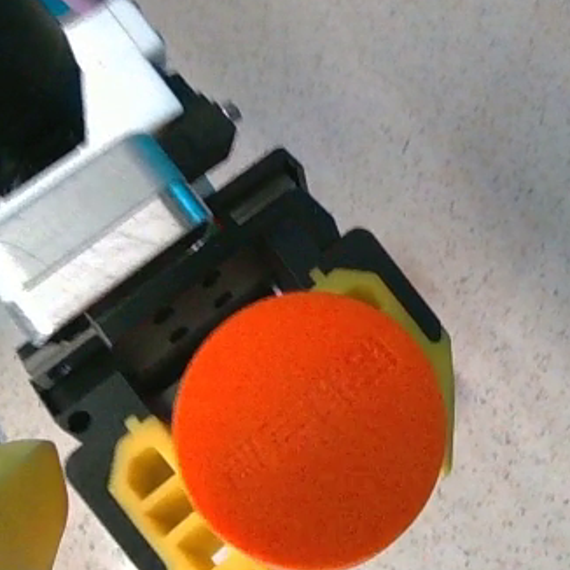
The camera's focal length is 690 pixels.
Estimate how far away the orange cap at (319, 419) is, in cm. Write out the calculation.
Physical size: about 4.8 cm
Endpoints: (212, 527), (406, 333)
Apparent size = sqrt((406 - 212)^2 + (527 - 333)^2) = 274 px
Depth = focal length * physical size / apparent size = 690 * 4.8 / 274 = 12.1 cm
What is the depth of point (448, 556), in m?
0.415
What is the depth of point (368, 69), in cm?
58.5
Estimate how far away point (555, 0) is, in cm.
57.0
